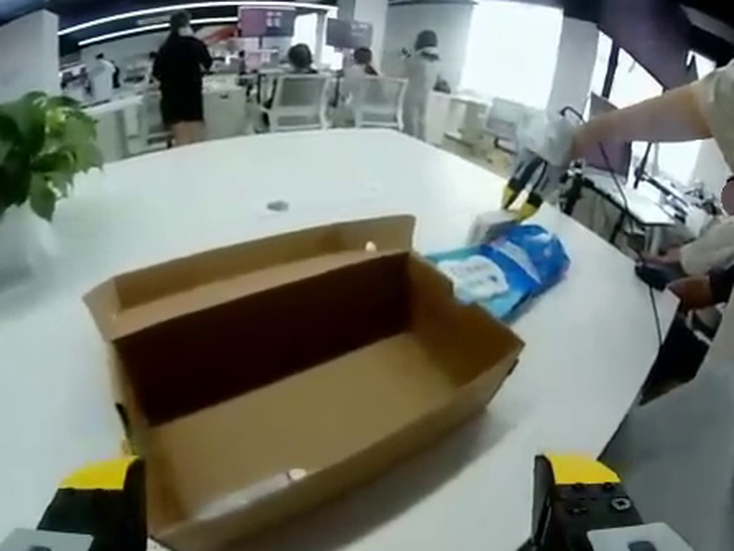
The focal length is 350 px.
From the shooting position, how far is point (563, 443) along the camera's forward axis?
0.28 metres

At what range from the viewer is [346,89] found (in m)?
2.94

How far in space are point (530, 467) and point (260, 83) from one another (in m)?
3.61

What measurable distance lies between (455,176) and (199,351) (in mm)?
809

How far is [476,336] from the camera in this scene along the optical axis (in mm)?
301

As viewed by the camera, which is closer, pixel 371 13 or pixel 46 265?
pixel 46 265

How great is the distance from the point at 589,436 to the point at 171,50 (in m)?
2.98

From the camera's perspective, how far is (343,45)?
3170 mm

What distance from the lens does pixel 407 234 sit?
36.5 cm

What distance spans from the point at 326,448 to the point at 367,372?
0.300ft

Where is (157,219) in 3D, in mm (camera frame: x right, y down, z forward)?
(-370, -108, 535)

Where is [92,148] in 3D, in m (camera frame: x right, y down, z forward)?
(-0.468, -0.238, 0.438)

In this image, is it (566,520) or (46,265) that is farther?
(46,265)

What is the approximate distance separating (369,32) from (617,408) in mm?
4147

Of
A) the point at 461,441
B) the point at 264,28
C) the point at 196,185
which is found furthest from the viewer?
the point at 264,28

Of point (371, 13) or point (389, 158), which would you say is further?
point (371, 13)

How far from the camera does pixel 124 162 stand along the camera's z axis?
809 millimetres

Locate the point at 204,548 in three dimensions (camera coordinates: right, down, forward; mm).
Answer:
(-99, 169, 149)

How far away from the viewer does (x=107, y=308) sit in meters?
0.25

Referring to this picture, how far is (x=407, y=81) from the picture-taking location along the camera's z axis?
10.535ft

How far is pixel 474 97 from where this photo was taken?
457.0 centimetres

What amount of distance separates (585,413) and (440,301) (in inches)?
8.52

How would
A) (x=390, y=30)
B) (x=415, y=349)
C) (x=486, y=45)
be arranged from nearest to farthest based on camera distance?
(x=415, y=349) < (x=486, y=45) < (x=390, y=30)
